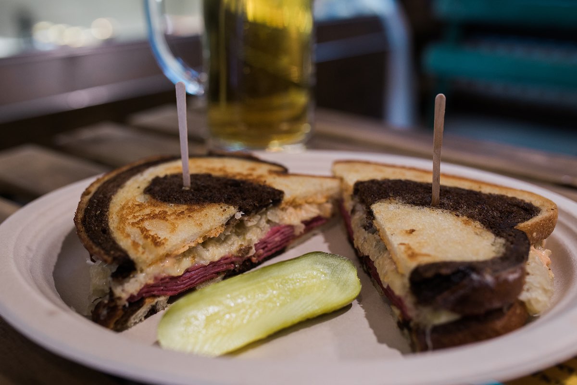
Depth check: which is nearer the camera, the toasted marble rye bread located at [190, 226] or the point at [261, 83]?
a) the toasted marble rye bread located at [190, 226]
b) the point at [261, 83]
a) the toasted marble rye bread located at [190, 226]
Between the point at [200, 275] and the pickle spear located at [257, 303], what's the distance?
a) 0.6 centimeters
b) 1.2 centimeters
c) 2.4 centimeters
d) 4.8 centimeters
d) 4.8 centimeters
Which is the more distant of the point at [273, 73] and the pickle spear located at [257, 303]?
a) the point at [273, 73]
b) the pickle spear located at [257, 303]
a) the point at [273, 73]
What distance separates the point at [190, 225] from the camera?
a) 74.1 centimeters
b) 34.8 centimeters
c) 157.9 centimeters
b) 34.8 centimeters
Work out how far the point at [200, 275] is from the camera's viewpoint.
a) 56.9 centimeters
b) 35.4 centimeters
b) 35.4 centimeters
